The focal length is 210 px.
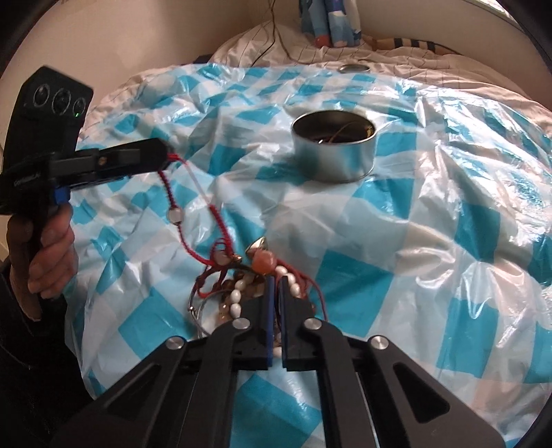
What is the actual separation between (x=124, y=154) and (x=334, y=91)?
45.7 centimetres

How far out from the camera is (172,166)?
0.349 m

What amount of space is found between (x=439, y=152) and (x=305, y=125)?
17.1cm

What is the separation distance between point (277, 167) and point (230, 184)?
0.192ft

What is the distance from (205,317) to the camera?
0.492ft

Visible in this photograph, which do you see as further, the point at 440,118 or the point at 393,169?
the point at 440,118

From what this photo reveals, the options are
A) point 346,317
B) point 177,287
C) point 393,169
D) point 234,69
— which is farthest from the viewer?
point 234,69

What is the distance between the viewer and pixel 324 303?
14.8cm

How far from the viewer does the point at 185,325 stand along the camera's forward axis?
14.6 cm

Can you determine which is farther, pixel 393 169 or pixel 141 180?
pixel 141 180

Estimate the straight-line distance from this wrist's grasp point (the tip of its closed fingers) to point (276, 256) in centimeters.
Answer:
4.7

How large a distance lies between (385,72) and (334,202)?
583 millimetres

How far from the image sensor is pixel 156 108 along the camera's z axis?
0.382m

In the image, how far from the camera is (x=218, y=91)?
0.482m

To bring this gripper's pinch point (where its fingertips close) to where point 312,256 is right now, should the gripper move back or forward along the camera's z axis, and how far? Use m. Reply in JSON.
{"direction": "forward", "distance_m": 0.033}

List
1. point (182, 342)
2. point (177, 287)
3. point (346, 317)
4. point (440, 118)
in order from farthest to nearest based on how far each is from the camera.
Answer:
point (440, 118) → point (177, 287) → point (346, 317) → point (182, 342)

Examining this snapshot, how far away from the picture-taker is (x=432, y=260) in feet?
0.420

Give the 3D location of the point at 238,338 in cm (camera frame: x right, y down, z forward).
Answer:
(-1.5, 4.0, 7.1)

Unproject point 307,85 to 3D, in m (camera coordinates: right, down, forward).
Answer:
(0.075, -0.363, 0.435)

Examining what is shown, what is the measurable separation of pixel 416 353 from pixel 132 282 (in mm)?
243

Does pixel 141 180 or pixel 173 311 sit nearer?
pixel 173 311

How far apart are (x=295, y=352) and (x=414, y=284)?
10.8 centimetres

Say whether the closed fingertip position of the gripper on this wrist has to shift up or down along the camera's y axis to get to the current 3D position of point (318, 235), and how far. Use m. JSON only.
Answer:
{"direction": "up", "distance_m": 0.033}

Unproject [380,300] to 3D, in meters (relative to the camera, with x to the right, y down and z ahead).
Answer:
(0.072, 0.049, 0.130)

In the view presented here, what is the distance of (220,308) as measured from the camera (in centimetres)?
15.0

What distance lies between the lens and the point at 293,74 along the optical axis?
507mm

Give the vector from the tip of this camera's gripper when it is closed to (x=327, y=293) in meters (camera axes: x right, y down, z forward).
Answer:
(0.036, 0.010, 0.021)
